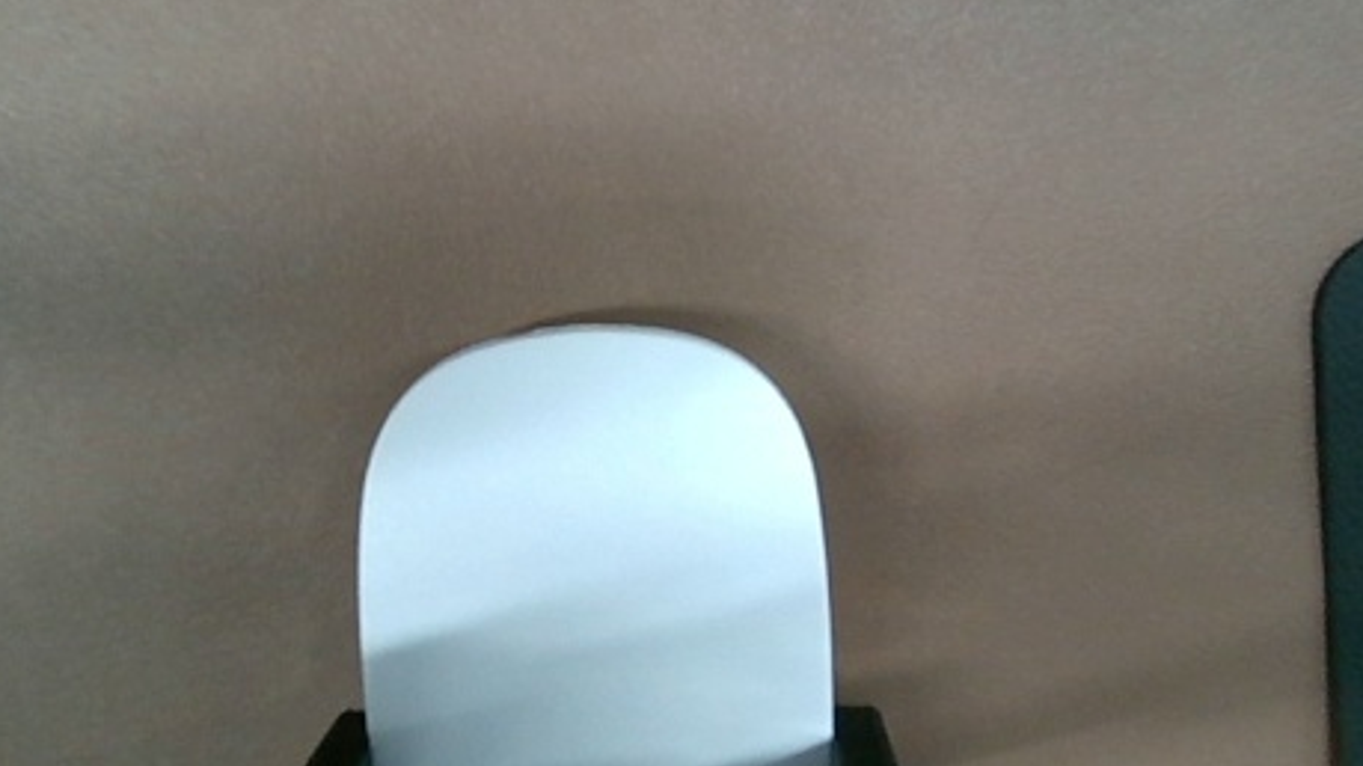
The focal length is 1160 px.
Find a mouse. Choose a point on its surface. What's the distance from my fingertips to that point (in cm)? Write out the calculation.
Where the fingertips would meet: at (611, 762), depth ≈ 16.4 cm
Mouse: at (598, 610), depth ≈ 13.8 cm
Forward = object depth - fingertip depth = 13.8 - 16.4 = -2.6 cm
Right of the fingertips ≈ 0.0 cm
Down from the fingertips ≈ -2.8 cm
Total distance = √(forward² + right² + down²) = √((-2.6)² + 0.0² + (-2.8)²) = 3.8 cm
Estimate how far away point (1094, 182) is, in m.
0.15
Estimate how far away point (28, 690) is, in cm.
15.8
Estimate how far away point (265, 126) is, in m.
0.14
